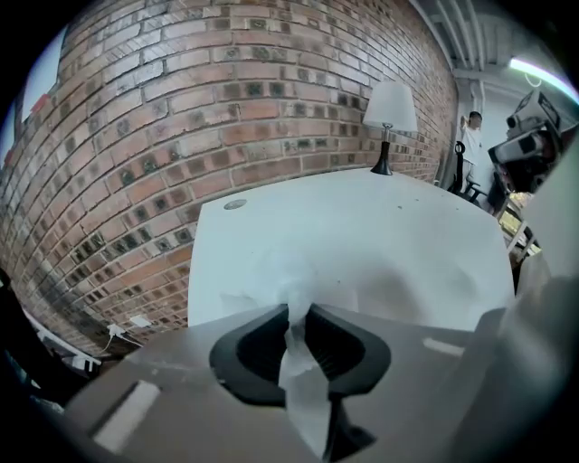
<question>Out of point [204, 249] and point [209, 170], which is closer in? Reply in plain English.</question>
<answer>Point [204, 249] is nearer.</answer>
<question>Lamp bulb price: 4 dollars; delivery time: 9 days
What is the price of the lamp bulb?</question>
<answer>The lamp bulb costs 4 dollars.</answer>
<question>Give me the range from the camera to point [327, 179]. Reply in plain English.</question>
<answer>I'd say 42.6 cm.</answer>
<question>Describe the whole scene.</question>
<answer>A gripper holding something thin and whitish is in front of a white table, which stands against a brick wall. A lamp sits at the far side of the table. In the background on the right there is a person, some dark equipment and a bright tube light.</answer>
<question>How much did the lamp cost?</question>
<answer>The photo can't show that.</answer>
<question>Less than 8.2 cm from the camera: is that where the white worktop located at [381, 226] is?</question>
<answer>No.</answer>
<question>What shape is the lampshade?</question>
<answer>It is a tapered cylinder, a bit narrower at the top than at the bottom.</answer>
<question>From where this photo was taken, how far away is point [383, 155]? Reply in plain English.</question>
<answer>That's 46.0 cm.</answer>
